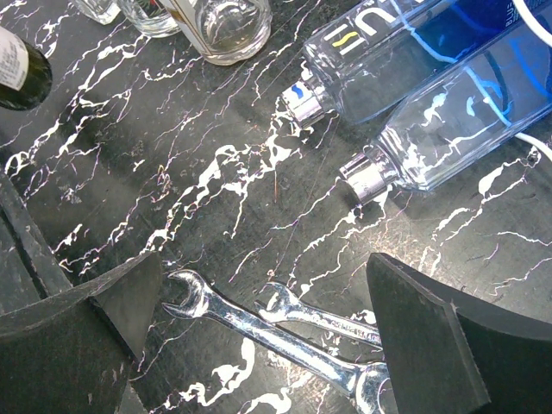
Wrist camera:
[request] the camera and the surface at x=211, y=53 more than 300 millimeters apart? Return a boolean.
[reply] True
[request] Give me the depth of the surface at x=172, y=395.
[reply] About 318 millimeters.
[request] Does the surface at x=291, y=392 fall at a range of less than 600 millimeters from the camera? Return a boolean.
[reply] True
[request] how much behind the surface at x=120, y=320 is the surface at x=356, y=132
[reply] Roughly 226 millimeters farther from the camera.
